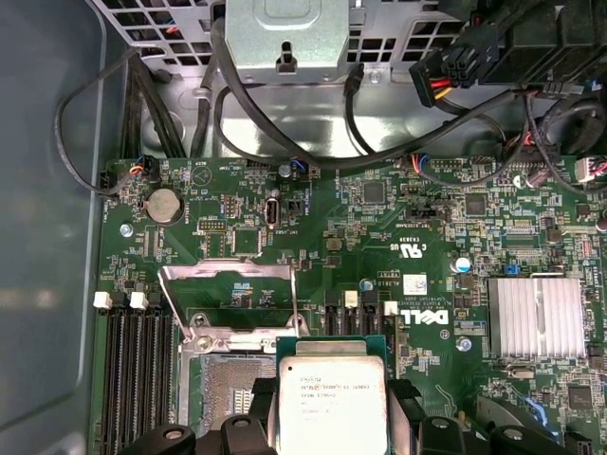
- the surface at (572, 28)/the socket at (223, 389) closer to camera: the surface at (572, 28)
- the cover at (228, 273) depth: 21.8 cm
- farther of the surface at (423, 24) and the chip at (333, 397): the surface at (423, 24)
- depth at the board at (379, 245): 21.6 cm
- the surface at (331, 431) depth from viewpoint: 14.3 cm
